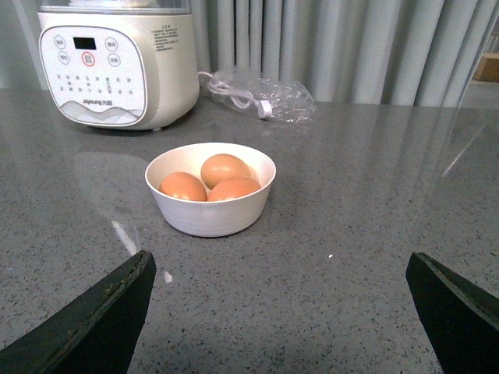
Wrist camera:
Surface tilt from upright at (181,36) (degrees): 2 degrees
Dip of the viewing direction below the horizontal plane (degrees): 30 degrees
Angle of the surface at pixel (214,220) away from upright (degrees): 15 degrees
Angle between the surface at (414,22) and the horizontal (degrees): 83 degrees
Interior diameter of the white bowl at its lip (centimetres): 11.1 cm
